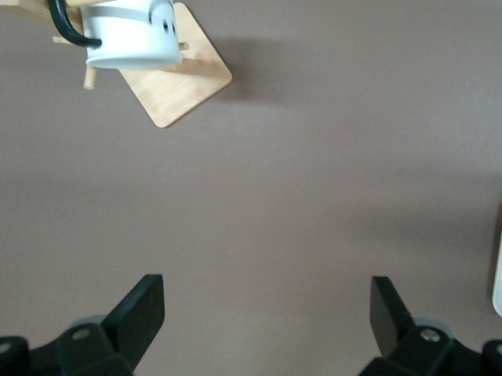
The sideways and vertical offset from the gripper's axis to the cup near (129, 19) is 5.4 inches left and 7.0 inches up.
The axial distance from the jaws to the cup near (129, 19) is 6.7 inches.
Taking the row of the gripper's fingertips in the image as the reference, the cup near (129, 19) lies above it.
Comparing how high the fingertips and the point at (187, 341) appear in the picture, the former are higher.
